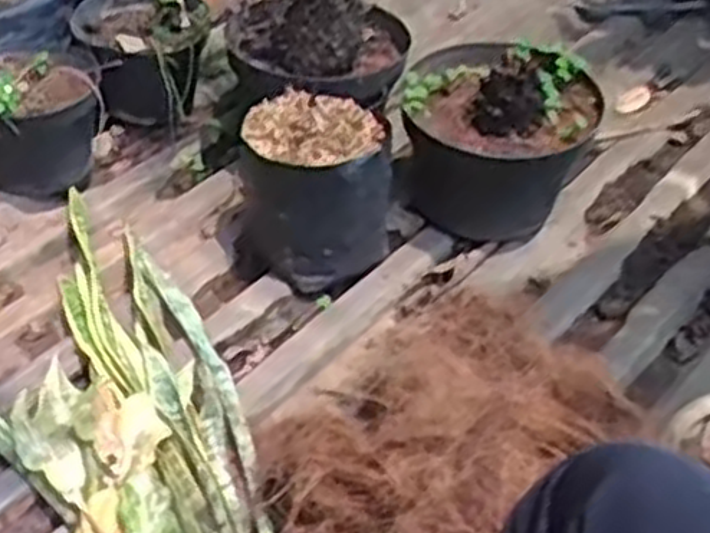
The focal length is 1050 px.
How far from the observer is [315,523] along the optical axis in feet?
2.590

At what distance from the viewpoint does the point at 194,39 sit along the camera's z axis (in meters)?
1.240

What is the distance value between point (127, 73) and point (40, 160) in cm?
17.5

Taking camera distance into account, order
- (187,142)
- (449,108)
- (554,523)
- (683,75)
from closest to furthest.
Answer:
1. (554,523)
2. (449,108)
3. (187,142)
4. (683,75)

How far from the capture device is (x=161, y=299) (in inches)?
41.71

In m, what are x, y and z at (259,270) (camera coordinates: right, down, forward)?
(-0.100, 0.005, 1.089)

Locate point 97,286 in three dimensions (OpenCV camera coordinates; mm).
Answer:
(-261, 20, 1040)

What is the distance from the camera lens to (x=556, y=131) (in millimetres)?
1139

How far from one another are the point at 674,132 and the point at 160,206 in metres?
0.684

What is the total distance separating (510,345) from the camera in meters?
0.886

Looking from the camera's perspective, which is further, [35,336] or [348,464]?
[35,336]

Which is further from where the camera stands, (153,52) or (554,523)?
(153,52)

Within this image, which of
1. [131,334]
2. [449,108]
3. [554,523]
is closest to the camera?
[554,523]

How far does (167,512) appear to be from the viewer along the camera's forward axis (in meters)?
0.850

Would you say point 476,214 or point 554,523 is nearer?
point 554,523

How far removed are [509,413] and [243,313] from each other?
39.0 centimetres

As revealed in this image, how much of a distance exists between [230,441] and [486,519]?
1.031ft

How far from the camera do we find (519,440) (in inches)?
29.04

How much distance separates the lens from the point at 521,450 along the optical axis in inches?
28.82

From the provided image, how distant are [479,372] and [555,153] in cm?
36.5

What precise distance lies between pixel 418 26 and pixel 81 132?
2.028 ft

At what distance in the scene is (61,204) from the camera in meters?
1.165

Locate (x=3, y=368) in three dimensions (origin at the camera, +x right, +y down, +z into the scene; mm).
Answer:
(-343, 100, 992)
